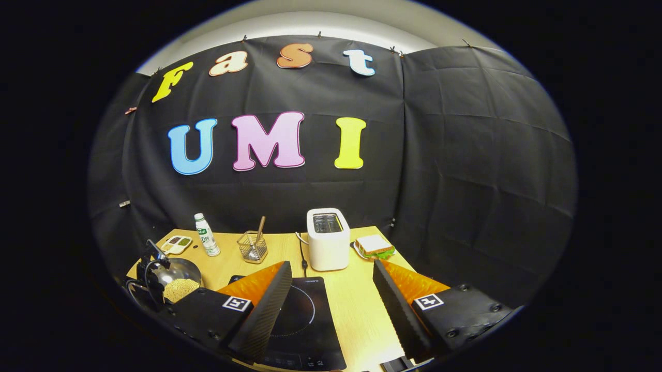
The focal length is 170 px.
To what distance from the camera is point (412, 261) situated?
883mm

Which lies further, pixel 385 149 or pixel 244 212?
pixel 385 149

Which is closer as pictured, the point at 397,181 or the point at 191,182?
the point at 191,182

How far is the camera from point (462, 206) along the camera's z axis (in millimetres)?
623

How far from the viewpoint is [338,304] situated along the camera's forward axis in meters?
0.334

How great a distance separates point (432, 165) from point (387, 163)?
0.273 m

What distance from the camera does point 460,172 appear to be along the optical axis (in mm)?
630

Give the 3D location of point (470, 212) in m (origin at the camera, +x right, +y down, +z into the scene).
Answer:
(0.667, 0.119, 0.582)

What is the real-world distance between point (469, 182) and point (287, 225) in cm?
99.1

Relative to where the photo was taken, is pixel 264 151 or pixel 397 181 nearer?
pixel 264 151

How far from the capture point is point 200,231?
1.505ft

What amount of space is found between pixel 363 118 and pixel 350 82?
0.864 ft

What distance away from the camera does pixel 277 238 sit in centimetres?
70.4

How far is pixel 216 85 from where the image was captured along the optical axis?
22.37 inches

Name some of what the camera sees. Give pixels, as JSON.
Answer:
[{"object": "pot", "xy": [176, 274]}, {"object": "cooktop", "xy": [303, 315]}]

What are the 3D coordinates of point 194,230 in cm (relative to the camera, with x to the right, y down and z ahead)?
(-84.3, 28.2, 72.4)

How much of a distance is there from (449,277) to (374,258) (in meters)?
0.615

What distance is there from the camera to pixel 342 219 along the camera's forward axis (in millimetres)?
543
